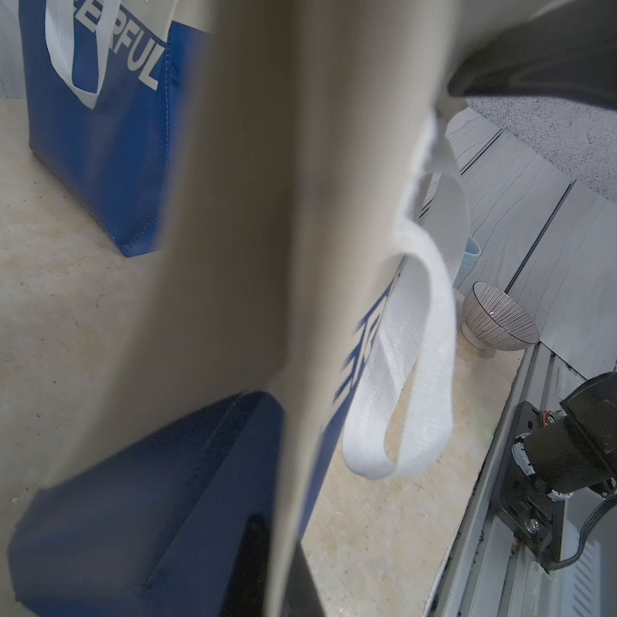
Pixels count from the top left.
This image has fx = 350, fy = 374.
Relative to the TCP, is the white handle seen at (60, 43) off to the right? True or false? False.
How far past the fingertips, in the pointing direction, is the white handle seen at (60, 43) in millimetres? Roughly is fine. Don't use digits. Two hundred eighty millimetres.
Per the end effector's camera, does it need to go up or down to point at the white handle seen at (60, 43)? Up.
